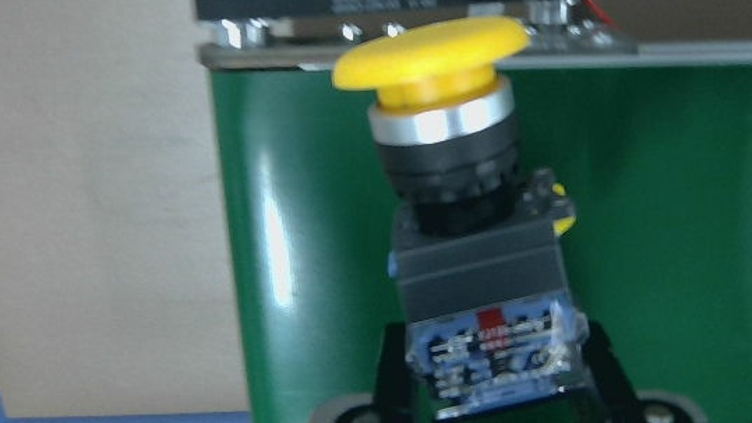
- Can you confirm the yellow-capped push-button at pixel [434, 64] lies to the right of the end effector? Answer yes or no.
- No
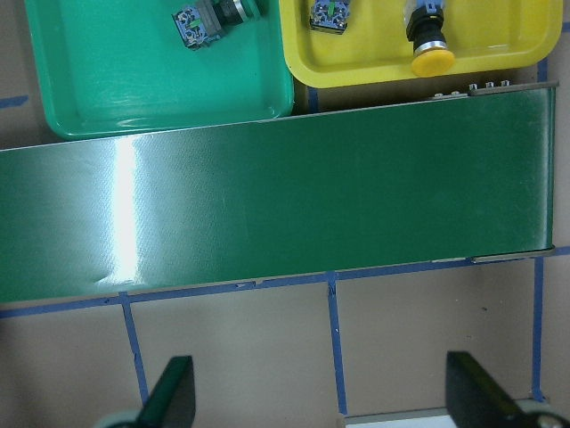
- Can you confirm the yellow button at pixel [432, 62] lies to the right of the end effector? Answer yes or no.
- Yes
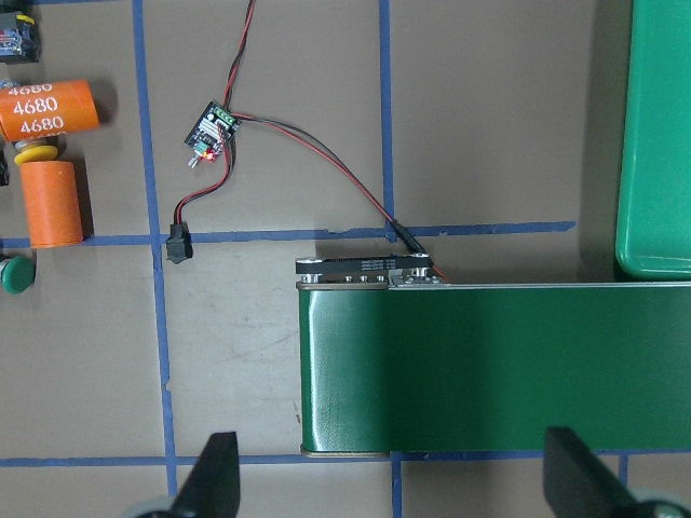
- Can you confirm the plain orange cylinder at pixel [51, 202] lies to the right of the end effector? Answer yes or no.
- No
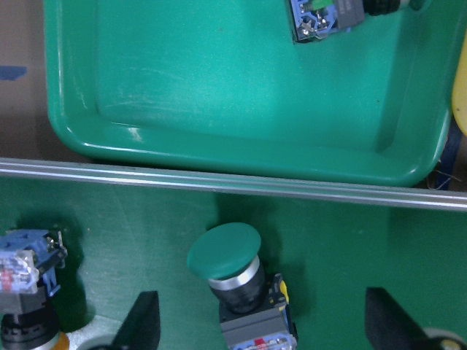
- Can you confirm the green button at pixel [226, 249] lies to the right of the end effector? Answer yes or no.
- No
